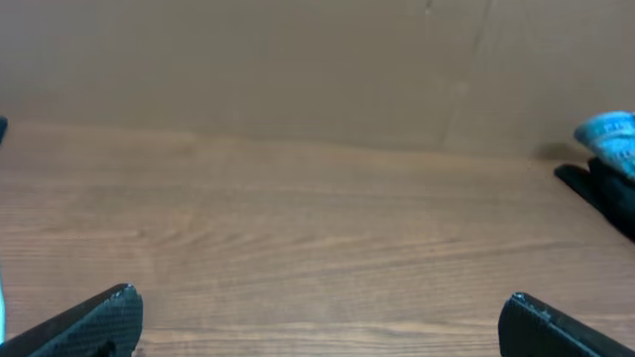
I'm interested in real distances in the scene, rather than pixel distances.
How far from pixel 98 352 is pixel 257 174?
44.9 centimetres

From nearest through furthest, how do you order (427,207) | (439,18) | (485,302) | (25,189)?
(485,302) → (25,189) → (427,207) → (439,18)

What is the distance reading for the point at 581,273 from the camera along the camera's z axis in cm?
45.0

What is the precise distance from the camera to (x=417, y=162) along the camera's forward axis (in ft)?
2.126

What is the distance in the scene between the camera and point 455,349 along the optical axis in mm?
329

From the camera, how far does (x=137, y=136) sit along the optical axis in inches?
22.42

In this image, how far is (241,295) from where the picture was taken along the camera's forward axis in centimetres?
34.3

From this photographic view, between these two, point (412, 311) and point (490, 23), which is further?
point (490, 23)

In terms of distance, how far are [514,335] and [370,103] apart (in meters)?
0.565

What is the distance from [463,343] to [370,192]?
0.793ft

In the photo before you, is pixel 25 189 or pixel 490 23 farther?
pixel 490 23

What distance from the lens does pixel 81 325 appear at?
7.4 centimetres

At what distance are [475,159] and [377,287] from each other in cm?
41.9

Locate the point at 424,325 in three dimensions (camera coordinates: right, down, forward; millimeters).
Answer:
(98, 134, 346)

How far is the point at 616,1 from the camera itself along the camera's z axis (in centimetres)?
59.5

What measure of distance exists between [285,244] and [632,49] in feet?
2.284

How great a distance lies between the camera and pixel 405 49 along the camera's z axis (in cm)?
58.6

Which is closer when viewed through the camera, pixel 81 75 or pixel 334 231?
pixel 334 231

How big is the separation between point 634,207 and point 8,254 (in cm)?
75.2

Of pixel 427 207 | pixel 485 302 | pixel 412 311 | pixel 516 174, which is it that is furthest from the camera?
pixel 516 174

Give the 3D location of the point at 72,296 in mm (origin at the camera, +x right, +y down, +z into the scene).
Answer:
(-202, 97, 315)

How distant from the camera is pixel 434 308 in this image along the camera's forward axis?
1.202 feet

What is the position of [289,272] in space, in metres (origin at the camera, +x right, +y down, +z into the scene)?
(-0.027, 0.093, 0.379)
